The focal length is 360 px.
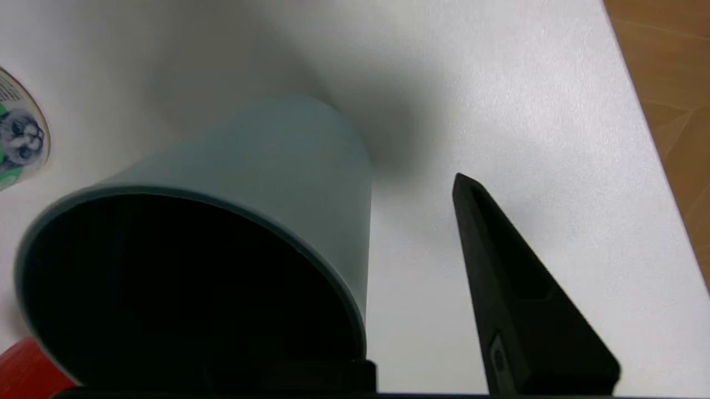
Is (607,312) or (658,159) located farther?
(607,312)

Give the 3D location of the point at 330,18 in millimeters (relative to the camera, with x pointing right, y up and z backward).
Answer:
(-11, 75, -145)

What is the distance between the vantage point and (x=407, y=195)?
0.579 feet

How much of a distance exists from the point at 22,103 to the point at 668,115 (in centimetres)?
119.1

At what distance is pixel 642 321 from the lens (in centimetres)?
20.2

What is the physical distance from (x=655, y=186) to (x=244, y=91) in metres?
0.19

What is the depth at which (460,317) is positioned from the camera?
0.681 ft

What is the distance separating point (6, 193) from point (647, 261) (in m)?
0.34

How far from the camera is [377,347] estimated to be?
0.725 feet

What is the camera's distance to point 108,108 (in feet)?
0.55

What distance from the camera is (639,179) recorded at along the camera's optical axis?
16.6 centimetres

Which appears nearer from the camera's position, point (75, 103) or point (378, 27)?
point (378, 27)

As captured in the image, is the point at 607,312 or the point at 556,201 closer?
the point at 556,201

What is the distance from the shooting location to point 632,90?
15.0 cm

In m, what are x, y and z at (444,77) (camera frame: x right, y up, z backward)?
(0.037, 0.053, -0.152)

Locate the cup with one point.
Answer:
[267,167]

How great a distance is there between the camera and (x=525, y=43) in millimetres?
144

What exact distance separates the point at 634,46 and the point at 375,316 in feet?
3.22
